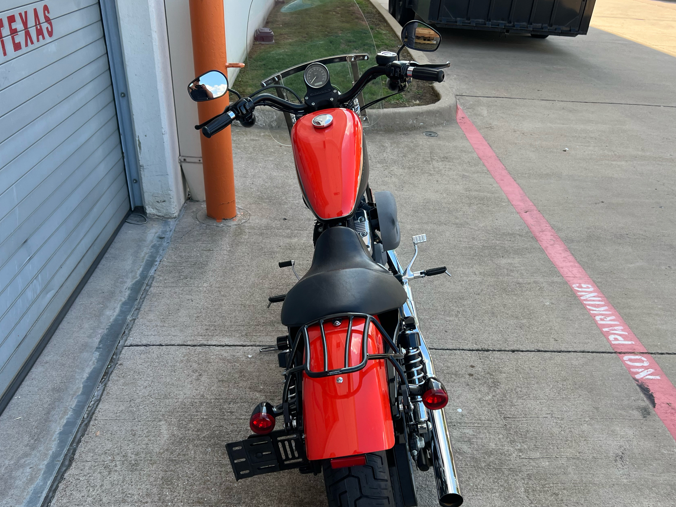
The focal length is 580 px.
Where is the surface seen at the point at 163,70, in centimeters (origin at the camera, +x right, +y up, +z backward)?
(-122, 128, -414)

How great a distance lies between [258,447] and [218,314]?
1.61 m

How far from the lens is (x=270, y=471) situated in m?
1.94

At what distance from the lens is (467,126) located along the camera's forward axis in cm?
674

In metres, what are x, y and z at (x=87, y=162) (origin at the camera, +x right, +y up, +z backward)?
(-1.59, 0.58, -3.72)

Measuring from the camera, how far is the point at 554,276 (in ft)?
13.0

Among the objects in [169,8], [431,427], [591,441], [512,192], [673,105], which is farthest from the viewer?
[673,105]

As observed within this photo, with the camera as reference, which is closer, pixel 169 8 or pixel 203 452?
pixel 203 452

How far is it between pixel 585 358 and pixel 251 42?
279cm

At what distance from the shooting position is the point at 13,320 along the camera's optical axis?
286 cm

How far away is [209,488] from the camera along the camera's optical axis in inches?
94.1

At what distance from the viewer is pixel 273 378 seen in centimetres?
298

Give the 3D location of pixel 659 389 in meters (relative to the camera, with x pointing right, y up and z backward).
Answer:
(1.72, -0.73, -3.02)

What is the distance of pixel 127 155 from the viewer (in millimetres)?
4341

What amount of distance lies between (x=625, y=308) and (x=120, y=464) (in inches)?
121

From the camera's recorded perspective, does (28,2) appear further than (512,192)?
No

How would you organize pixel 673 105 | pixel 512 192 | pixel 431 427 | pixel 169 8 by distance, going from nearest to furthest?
pixel 431 427 < pixel 169 8 < pixel 512 192 < pixel 673 105

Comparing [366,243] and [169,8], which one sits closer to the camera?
[366,243]

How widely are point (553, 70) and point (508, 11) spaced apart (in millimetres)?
1379

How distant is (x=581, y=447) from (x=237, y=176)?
12.0 feet

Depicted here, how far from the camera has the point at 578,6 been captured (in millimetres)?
9913

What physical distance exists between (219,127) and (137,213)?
217 centimetres

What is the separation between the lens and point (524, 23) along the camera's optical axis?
10.0 meters
